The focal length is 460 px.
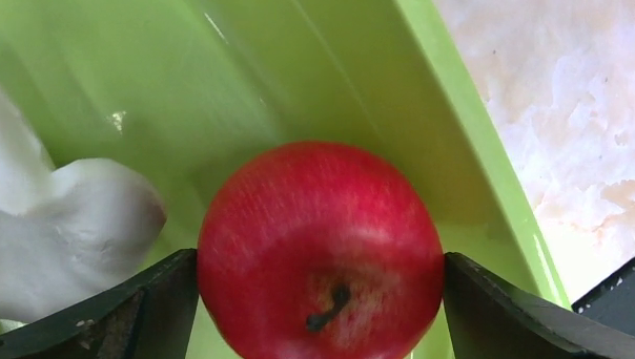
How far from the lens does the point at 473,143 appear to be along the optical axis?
0.114 metres

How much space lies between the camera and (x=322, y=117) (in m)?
0.163

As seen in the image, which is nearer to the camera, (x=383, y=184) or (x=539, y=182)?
(x=383, y=184)

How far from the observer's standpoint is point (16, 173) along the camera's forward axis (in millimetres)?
118

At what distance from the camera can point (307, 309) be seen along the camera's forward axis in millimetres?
118

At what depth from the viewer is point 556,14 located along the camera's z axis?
0.700 feet

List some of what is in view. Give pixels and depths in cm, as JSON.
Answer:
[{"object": "red apple", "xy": [322, 227], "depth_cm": 11.7}]

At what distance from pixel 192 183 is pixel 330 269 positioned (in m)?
0.077

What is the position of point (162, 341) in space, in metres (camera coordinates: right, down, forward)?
(-0.039, 0.041, 0.113)

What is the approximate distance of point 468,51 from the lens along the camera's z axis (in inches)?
7.94

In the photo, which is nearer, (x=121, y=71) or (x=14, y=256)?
(x=14, y=256)

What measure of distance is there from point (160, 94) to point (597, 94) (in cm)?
20.8

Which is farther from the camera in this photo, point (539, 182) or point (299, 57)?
point (539, 182)

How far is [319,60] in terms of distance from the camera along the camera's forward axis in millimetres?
141

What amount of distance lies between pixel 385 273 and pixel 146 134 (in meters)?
0.099

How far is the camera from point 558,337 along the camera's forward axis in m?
0.078

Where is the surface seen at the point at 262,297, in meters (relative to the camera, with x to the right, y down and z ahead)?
(-0.014, 0.031, 0.118)

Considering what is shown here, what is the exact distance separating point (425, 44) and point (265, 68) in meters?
0.073
